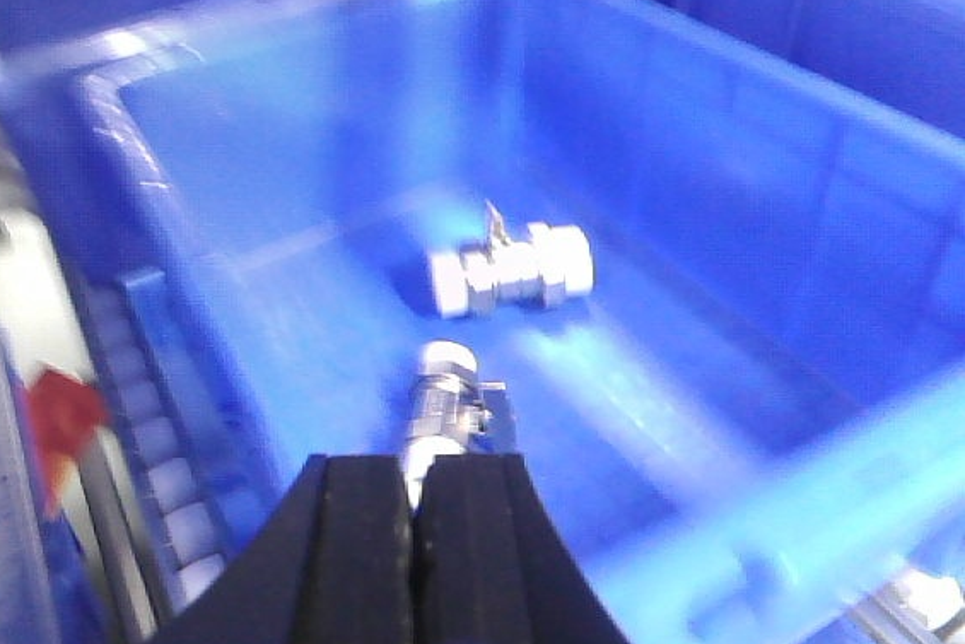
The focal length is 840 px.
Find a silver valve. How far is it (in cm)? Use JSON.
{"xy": [545, 269], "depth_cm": 50.7}
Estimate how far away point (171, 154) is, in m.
0.52
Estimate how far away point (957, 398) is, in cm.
25.4
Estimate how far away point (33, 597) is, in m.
0.41
